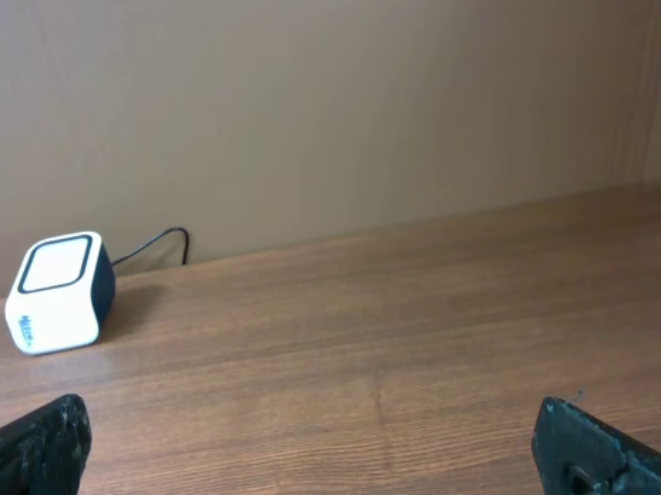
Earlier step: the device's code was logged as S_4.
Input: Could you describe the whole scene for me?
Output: A brown wood-grain surface meets a plain beige wall or panel at the back. A small white and dark boxy device with a black cable sits at the left, and two dark gripper fingers show at the lower corners. The rest of the surface is mostly empty.
Input: How far does the surface at [184, 23] lie from the point of view of this shot? I need it in meters. No need to be exact.
Output: 0.52 metres
Input: Estimate how far from the lens the scanner @ [61, 292] is. I need it in meters. No need to be exact.
Output: 0.46 metres
Input: Estimate the distance from the camera to the surface at [288, 445]. I need it in meters. No need to be exact.
Output: 0.33 metres
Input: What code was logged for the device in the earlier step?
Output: The code logged for the device was S_4.
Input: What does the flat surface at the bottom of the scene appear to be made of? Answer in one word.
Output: Wood
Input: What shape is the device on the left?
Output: It is roughly a cube with rounded corners.
Input: The surface at [410, 347] and the surface at [49, 288]: which of them is farther from the lens?
Output: The surface at [49, 288]
